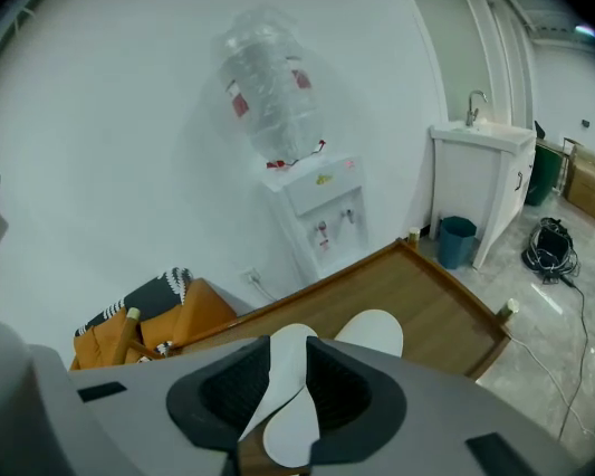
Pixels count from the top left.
Which is at less depth: the point at (338, 225) or the point at (352, 361)?
=> point at (352, 361)
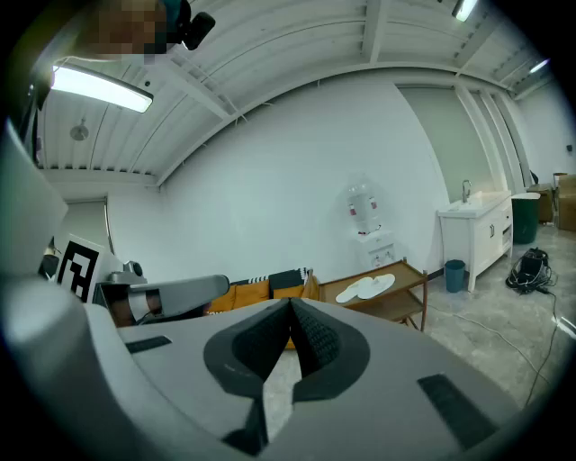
Which is at less depth: the point at (336, 192) or the slippers located at (368, 289)?
=> slippers located at (368, 289)
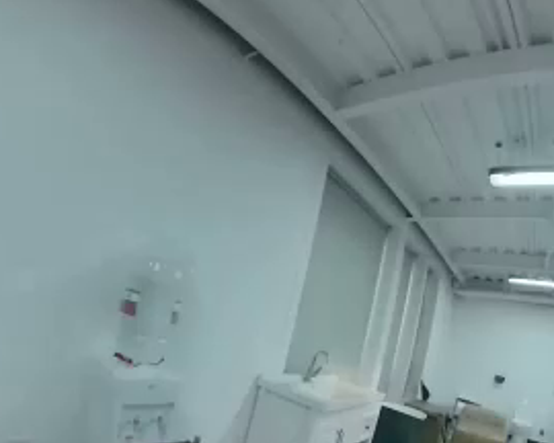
Which is at less depth: the point at (273, 409) or the point at (351, 333)?
=> point at (273, 409)
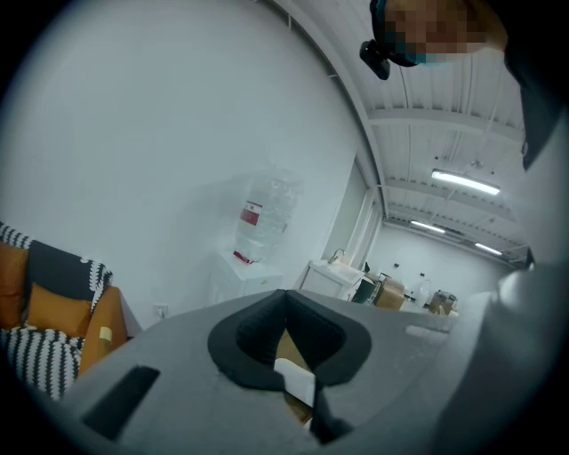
Which is at less depth: the point at (388, 203) or the point at (354, 207)?
=> point at (354, 207)
